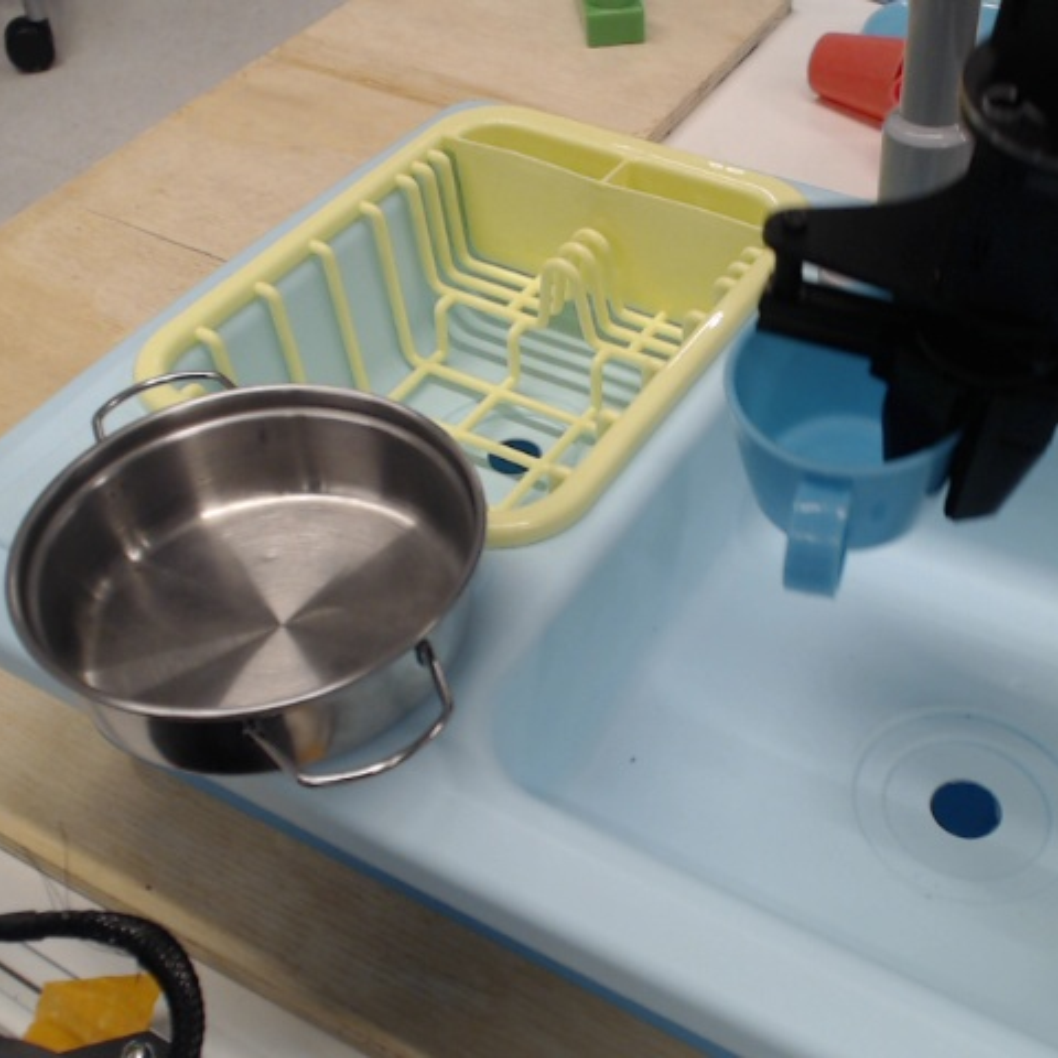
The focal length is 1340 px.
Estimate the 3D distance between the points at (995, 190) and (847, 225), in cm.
4.1
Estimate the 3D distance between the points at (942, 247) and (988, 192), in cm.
3.1
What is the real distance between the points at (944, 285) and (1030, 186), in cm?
3.0
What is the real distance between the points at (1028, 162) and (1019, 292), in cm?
3.7
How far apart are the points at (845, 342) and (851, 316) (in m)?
0.007
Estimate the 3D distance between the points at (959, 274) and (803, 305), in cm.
3.9
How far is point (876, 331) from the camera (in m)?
0.285
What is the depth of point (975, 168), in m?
0.239
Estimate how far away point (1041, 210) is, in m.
0.241
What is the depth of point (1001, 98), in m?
0.229
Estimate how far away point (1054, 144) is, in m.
0.223
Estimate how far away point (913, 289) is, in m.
0.266
